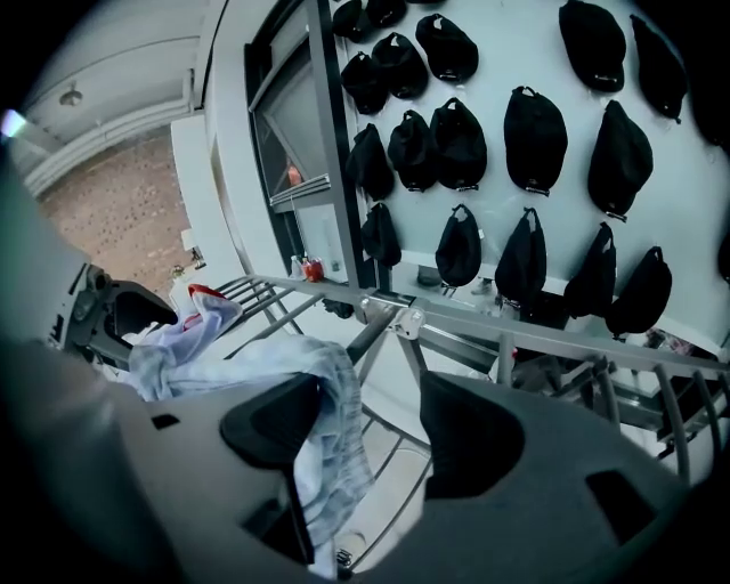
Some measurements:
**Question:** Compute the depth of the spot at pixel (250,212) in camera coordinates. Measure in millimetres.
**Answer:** 1125 millimetres.

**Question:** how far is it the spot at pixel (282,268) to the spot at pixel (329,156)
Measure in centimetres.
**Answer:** 113.7 centimetres.

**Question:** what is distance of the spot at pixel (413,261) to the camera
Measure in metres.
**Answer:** 0.673 metres.

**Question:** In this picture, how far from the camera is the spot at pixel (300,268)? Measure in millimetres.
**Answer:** 1186 millimetres.

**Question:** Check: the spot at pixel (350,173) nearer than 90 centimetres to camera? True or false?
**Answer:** True.

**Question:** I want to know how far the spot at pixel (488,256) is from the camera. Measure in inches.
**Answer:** 18.4 inches.

